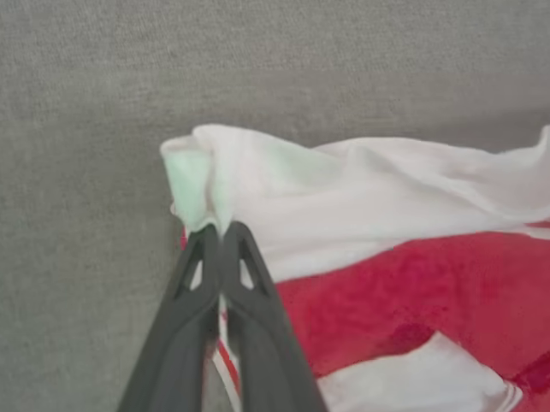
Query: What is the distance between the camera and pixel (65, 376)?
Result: 18.7 centimeters.
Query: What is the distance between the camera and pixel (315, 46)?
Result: 25.8 centimeters.
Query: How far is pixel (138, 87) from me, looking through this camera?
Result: 21.7 centimeters.
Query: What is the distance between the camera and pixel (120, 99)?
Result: 21.3 centimeters.
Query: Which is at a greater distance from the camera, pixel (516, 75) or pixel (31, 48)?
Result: Pixel (516, 75).
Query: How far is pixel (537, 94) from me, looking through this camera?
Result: 30.9 centimeters.
